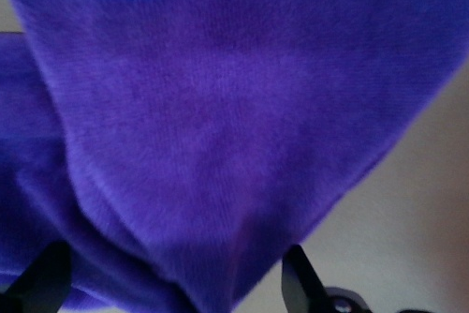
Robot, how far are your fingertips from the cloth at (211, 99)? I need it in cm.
8.4 centimeters
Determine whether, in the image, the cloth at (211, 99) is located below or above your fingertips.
above
